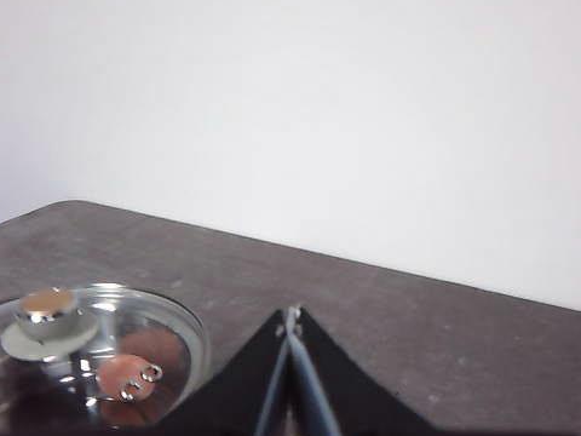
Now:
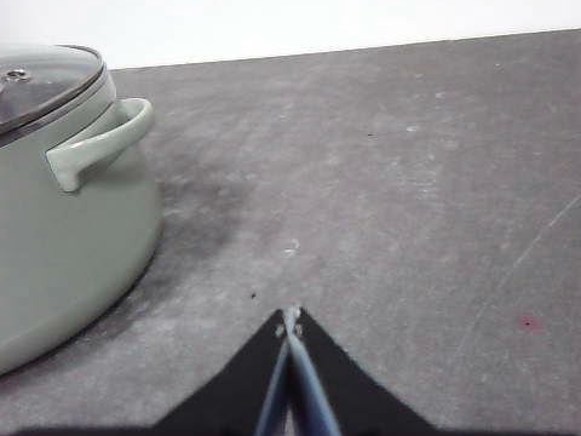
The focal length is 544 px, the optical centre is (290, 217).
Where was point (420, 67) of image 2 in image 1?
[450, 316]
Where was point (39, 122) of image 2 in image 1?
hidden
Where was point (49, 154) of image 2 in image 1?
out of view
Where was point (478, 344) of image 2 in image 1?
out of view
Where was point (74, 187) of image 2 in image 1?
out of view
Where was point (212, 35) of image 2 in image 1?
[279, 223]
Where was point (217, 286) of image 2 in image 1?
out of view
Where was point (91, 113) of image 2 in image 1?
hidden
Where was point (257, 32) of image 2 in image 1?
[317, 232]
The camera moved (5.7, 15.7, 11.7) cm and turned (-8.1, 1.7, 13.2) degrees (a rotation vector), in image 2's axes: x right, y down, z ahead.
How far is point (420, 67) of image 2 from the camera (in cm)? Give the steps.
Same point in image 1: (450, 316)
Lens distortion: small
With the camera's turn undone = (450, 316) rotated by (8.1, -1.7, -13.2) degrees = (440, 202)
Shift in y = 202 - 67 = 135 px
Pixels from centre = 202 - 217 = -15 px
Depth = (focal length · move down - pixels from centre · move ahead) / shift = (544 · 15.7 - (-15) · 11.7) / 135 = (8540.8 - (-175.5)) / 135 = 8716.3 / 135 = 64.6 cm
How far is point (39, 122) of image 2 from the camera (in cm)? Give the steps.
Same point in image 1: hidden, so can't triangulate
Depth ≈ 28.1 cm
